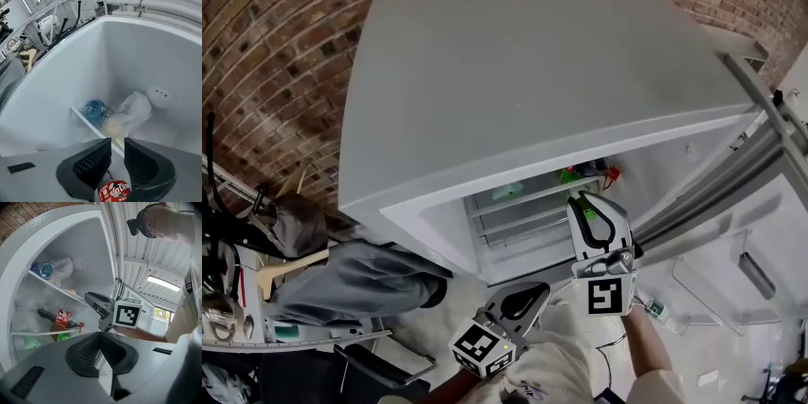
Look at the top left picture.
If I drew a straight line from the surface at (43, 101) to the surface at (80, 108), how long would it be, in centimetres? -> 13.7 centimetres.
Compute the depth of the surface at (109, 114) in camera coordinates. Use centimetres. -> 36.2 centimetres.
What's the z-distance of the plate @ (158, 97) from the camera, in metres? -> 0.249 metres.
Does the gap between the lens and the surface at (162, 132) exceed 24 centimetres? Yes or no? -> Yes.
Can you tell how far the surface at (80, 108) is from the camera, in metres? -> 0.322 metres.
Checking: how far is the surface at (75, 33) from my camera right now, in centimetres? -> 18.2 centimetres.
